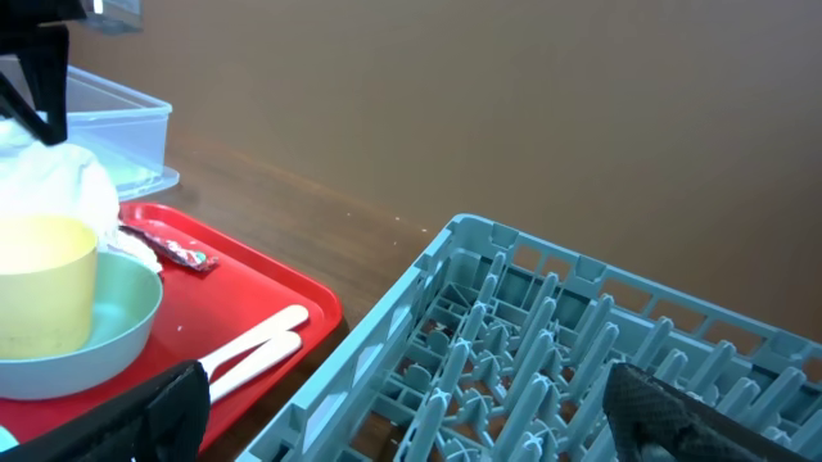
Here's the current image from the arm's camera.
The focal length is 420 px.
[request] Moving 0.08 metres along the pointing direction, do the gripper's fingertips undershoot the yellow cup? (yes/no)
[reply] Yes
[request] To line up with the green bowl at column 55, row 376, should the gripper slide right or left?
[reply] Left
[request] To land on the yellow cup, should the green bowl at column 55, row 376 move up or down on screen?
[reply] Up
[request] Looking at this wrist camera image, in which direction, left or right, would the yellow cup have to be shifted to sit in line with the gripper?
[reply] Right
